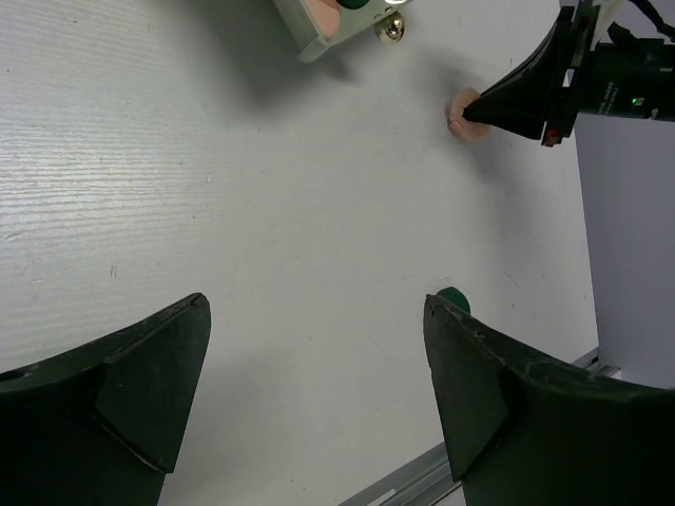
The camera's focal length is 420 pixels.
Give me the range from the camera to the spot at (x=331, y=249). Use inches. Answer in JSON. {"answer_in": 13.0}
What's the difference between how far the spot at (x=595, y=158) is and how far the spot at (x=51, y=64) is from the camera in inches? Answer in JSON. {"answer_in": 16.8}
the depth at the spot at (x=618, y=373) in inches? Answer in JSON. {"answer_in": 26.0}
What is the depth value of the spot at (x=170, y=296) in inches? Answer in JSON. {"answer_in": 10.0}
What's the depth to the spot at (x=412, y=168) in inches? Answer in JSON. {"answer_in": 15.5}
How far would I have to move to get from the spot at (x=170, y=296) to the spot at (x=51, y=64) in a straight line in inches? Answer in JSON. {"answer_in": 5.6}
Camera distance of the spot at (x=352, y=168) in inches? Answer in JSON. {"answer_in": 13.7}
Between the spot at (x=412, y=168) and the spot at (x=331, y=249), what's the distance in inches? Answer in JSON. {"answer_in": 5.0}
